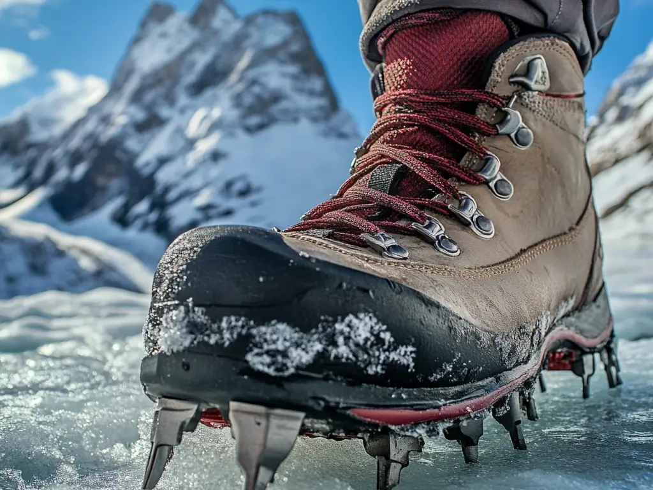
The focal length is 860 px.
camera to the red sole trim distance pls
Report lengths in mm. 427 millimeters
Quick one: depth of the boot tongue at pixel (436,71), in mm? 543 millimeters
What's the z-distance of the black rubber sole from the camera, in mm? 379 millimeters
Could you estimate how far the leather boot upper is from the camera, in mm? 524 millimeters
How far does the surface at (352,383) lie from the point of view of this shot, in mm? 379 millimeters
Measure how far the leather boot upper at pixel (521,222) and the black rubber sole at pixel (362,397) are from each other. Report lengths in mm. 195 millimeters
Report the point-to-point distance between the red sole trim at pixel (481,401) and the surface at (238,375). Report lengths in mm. 131 millimeters
